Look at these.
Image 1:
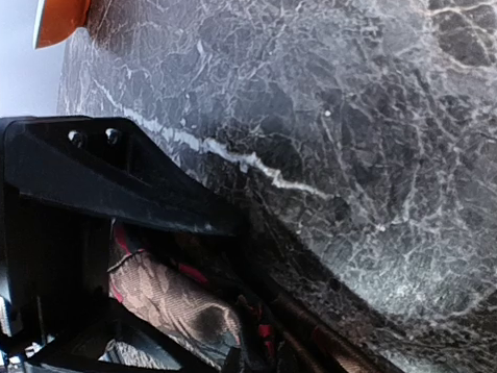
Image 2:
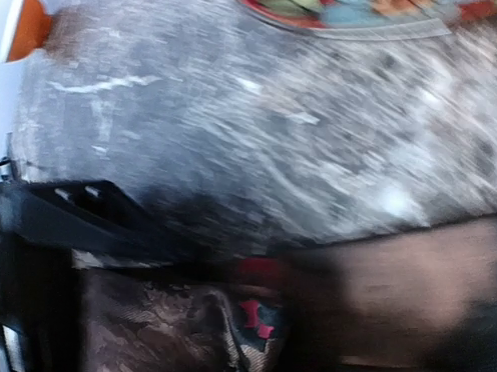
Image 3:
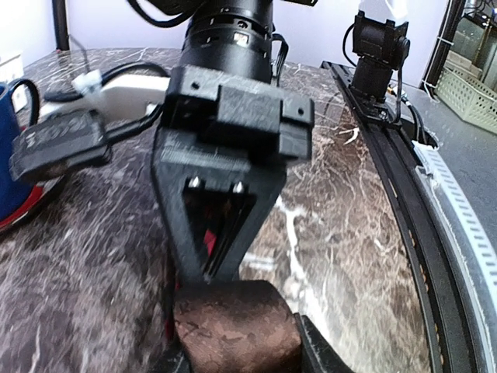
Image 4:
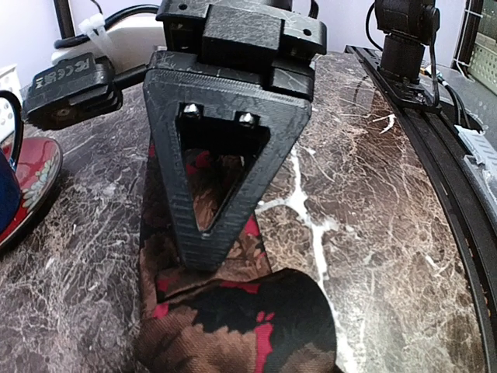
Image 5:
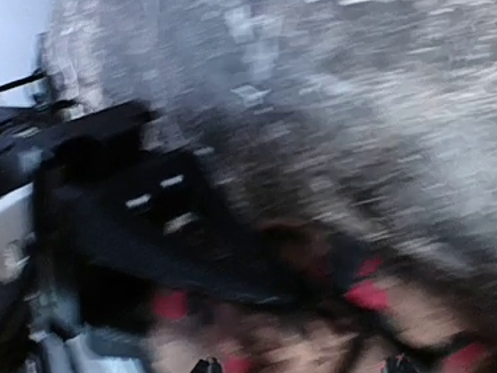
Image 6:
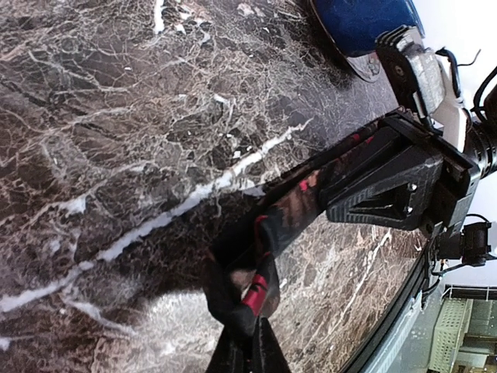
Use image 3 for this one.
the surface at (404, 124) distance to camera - 0.37m
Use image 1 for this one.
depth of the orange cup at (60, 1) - 0.30m
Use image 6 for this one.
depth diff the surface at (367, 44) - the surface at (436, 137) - 0.05m
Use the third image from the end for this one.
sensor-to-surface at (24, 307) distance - 0.11m
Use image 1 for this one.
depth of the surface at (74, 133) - 0.12m
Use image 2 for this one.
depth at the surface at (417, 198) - 0.08m
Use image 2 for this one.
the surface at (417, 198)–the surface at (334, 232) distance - 0.03m
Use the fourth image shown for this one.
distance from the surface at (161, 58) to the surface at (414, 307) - 0.17m
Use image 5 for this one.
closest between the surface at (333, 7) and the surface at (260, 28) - the surface at (333, 7)
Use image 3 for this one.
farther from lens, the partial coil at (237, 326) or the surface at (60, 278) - the surface at (60, 278)
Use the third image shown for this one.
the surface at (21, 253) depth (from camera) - 0.14m
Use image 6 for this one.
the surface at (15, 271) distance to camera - 0.07m
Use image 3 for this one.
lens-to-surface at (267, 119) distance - 0.10m
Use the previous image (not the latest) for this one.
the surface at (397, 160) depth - 0.14m
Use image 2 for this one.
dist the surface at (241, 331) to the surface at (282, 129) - 0.07m
